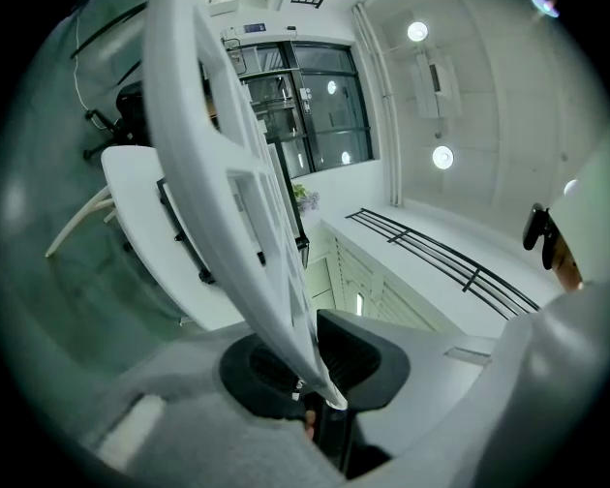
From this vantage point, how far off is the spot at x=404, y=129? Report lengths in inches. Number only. 111.2
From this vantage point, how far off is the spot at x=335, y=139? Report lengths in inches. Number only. 126.4
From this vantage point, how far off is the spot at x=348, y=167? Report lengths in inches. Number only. 134.8
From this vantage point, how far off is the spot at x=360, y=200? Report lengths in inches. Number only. 156.3
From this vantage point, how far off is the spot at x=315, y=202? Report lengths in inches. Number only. 24.9
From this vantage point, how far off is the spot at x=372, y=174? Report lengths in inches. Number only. 145.5
